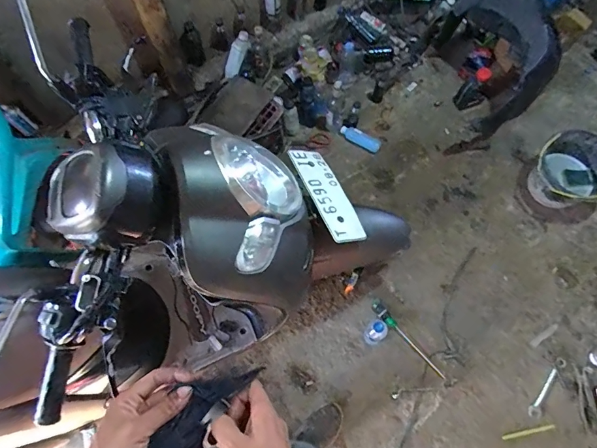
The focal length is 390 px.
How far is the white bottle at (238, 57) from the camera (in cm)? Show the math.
Edges: (246, 31), (226, 79)
Real span parallel to the image plane ≈ 21.9 cm
Span in the image = √((246 - 226)² + (79 - 31)²) = 52 px
Distance from the camera = focal length × real span / span in the image = 390 × 21.9 / 52 = 164.2 cm
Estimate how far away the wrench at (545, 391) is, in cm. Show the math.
Edges: (561, 358), (532, 417)
Real span parallel to the image plane ≈ 22.8 cm
Span in the image = √((561 - 532)² + (417 - 358)²) = 66 px
Distance from the camera = focal length × real span / span in the image = 390 × 22.8 / 66 = 134.7 cm
